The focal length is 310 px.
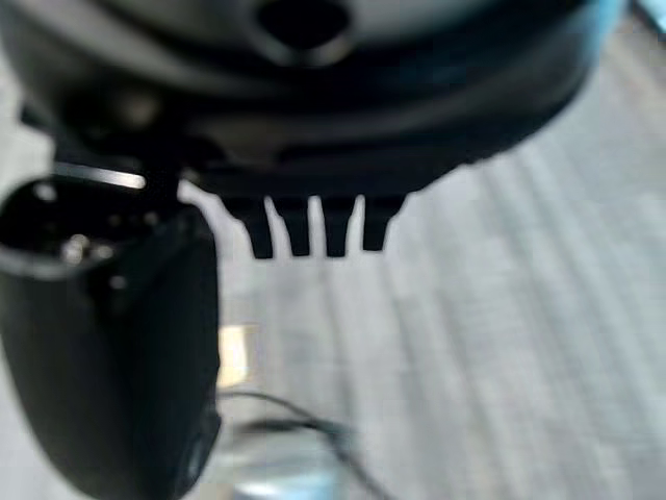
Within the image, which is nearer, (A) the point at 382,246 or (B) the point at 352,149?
(B) the point at 352,149

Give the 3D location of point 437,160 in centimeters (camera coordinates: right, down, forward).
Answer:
(2.1, -2.0, 6.3)

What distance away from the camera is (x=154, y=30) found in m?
0.042

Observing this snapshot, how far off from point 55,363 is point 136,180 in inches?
1.53

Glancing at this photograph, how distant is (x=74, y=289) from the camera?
0.183 feet

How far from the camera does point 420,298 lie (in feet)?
2.083

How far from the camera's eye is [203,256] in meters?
0.084

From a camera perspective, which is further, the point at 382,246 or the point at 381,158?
the point at 382,246

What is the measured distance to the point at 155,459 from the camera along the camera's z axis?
80 millimetres

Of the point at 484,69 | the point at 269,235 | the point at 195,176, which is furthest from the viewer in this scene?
the point at 269,235

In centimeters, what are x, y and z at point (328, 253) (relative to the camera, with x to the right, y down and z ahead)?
(-0.2, -0.3, 13.5)

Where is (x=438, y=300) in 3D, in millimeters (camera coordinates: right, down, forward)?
(214, 79, 630)

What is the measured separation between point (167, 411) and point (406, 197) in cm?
8.7

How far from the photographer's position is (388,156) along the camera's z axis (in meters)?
0.062

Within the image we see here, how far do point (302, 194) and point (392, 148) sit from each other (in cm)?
2.8

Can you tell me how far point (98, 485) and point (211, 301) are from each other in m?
0.052

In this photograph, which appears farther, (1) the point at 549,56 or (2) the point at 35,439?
(2) the point at 35,439

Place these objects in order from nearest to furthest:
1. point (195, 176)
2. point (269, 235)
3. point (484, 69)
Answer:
point (484, 69), point (195, 176), point (269, 235)

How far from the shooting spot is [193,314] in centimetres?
8.1

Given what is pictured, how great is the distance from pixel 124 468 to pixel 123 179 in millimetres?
68

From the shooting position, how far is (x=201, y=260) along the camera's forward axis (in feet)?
0.274

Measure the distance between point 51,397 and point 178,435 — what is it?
32 mm

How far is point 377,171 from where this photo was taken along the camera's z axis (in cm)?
6.8
